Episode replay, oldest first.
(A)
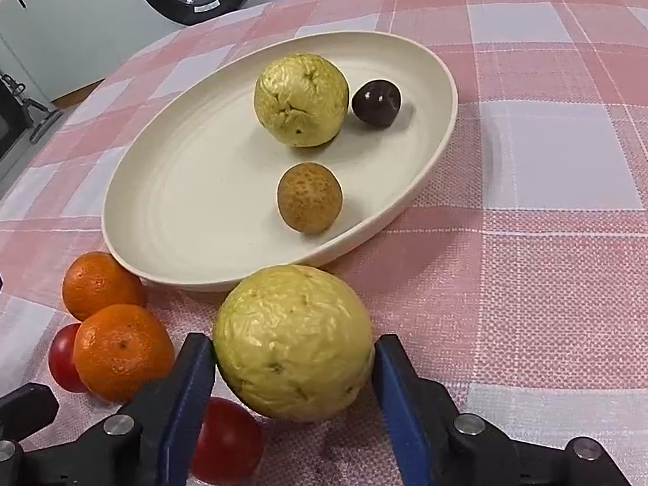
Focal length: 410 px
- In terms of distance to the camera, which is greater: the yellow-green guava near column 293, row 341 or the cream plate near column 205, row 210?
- Probably the cream plate.
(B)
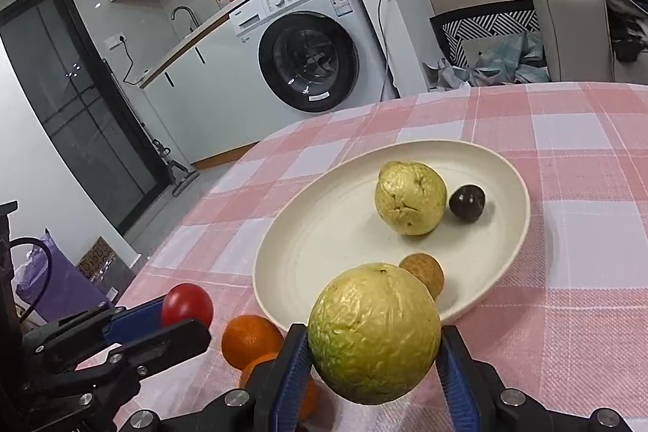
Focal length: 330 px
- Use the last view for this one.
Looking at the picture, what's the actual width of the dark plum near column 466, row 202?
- It's about 0.023 metres across.
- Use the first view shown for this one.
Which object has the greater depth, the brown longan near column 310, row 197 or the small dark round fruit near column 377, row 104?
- The small dark round fruit sits farther back.
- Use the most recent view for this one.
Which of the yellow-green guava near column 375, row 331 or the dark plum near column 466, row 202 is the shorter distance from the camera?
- Pretty sure it's the yellow-green guava.
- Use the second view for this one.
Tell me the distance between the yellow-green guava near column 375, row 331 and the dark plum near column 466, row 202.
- It's about 0.139 metres.
